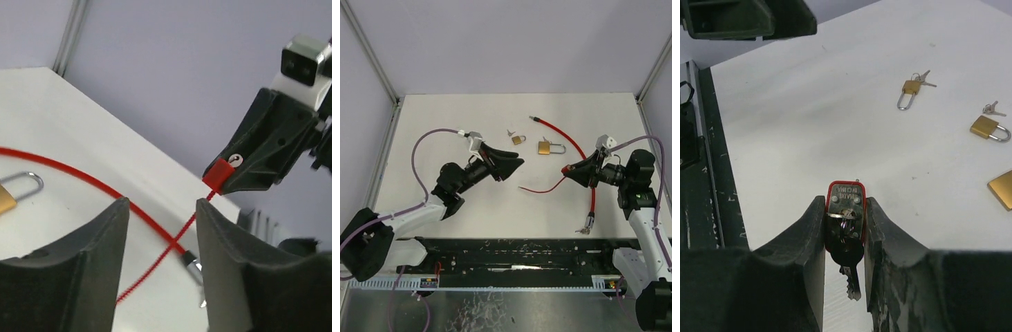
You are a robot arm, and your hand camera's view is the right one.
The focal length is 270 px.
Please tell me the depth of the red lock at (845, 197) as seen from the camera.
12.5 centimetres.
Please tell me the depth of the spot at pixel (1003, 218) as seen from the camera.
35.4 centimetres.
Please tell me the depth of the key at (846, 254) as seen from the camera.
12.0 centimetres.
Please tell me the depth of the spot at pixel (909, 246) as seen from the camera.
7.9 centimetres.
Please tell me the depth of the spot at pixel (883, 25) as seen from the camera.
69.5 centimetres.
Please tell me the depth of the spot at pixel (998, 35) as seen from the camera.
58.9 centimetres.
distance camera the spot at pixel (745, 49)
78.5 centimetres.
